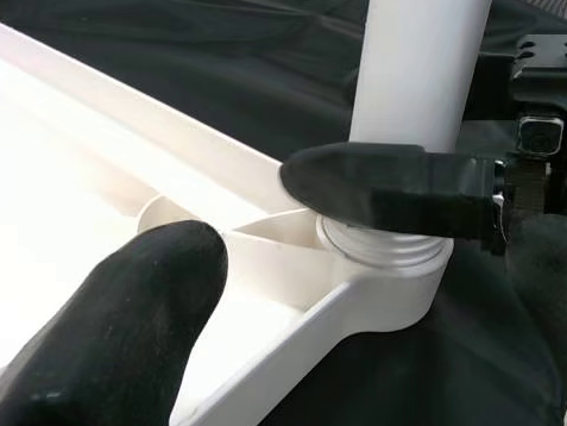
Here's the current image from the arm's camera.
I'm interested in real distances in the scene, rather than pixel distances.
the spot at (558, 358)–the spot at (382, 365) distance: 13cm
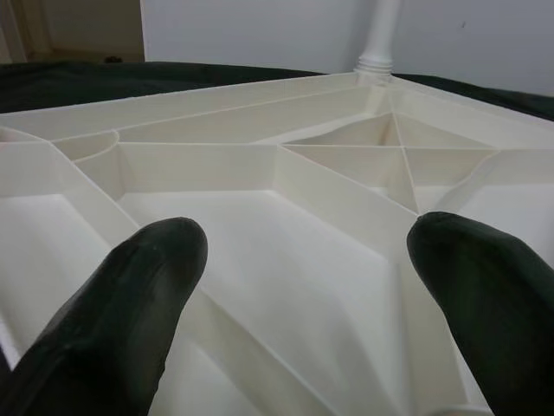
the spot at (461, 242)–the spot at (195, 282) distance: 7cm
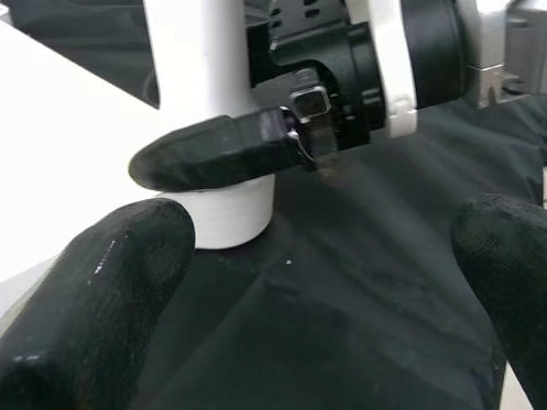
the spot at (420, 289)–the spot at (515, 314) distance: 12cm
